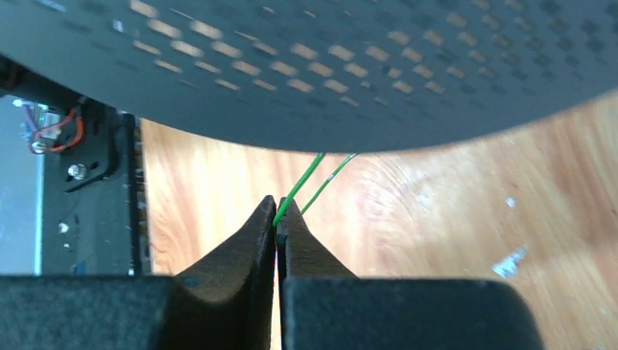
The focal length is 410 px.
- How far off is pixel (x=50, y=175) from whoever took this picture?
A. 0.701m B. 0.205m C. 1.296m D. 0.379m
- D
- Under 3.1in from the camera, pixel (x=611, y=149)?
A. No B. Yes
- A
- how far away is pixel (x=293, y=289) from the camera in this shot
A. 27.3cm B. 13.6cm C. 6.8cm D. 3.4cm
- D
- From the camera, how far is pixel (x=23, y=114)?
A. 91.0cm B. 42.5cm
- B
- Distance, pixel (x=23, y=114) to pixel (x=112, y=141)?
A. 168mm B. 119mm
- A
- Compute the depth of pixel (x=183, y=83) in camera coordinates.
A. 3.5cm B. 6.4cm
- B
